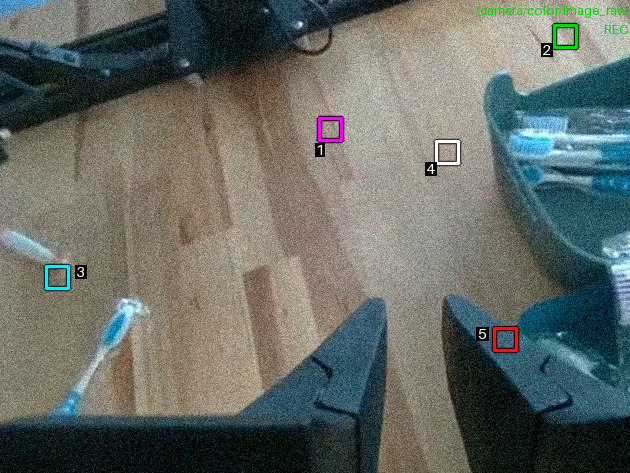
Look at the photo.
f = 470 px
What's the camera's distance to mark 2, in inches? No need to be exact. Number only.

15

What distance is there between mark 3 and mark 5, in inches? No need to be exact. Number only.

16

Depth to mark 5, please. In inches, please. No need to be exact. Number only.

3

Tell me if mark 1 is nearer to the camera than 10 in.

No

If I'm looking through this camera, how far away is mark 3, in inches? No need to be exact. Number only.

16

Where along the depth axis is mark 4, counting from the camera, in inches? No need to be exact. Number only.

14

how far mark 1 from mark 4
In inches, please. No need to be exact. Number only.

4

